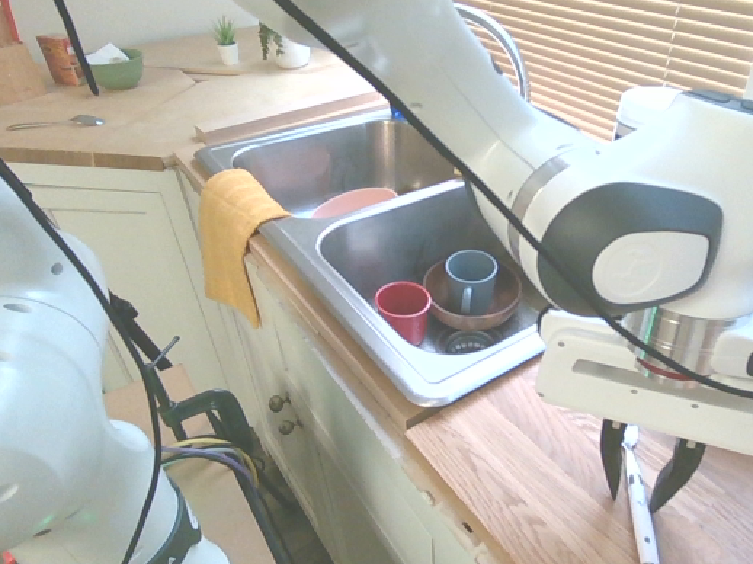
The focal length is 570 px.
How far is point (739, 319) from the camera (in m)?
0.370
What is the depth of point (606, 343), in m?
0.431
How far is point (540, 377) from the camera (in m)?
0.468
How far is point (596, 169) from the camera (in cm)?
31.8
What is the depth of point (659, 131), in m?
0.328
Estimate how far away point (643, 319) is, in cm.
39.2
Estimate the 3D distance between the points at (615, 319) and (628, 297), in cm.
11.3
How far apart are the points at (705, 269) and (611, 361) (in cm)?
12.9
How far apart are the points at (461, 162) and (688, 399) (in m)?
0.241
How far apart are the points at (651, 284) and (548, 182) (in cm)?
8.2
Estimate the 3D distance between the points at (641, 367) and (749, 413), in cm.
8.1
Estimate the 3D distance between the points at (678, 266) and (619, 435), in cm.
20.4
